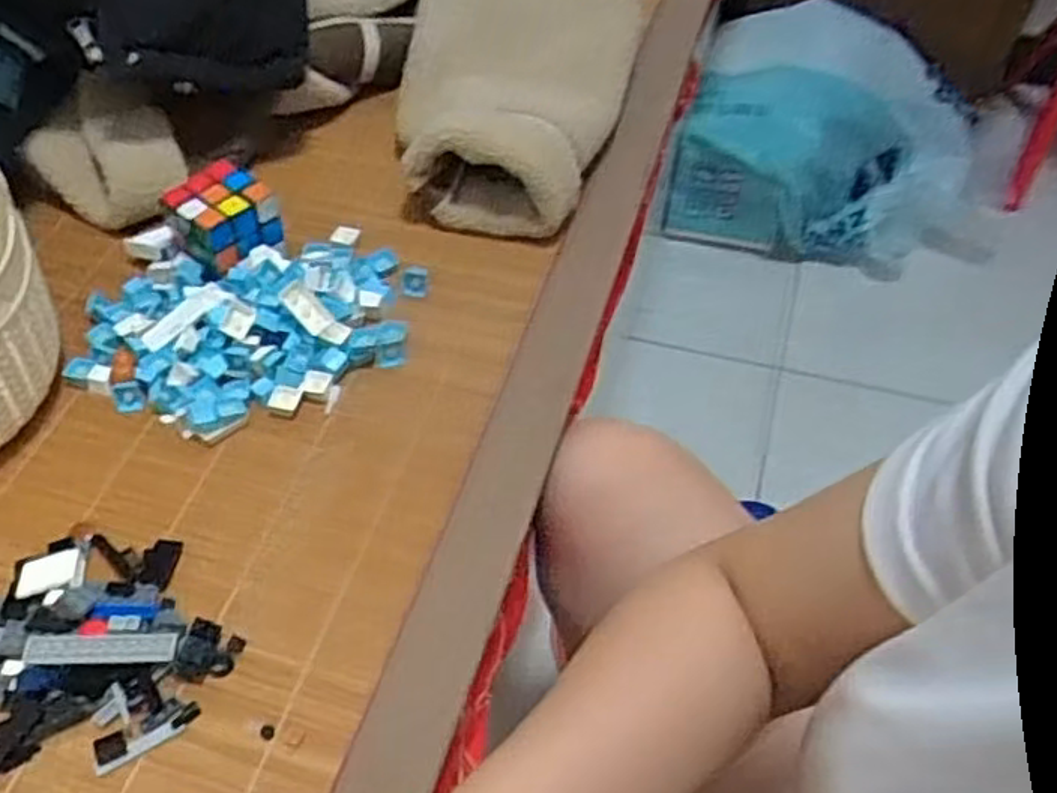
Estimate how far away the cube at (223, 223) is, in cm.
66.5
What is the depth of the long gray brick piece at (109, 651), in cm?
49.1
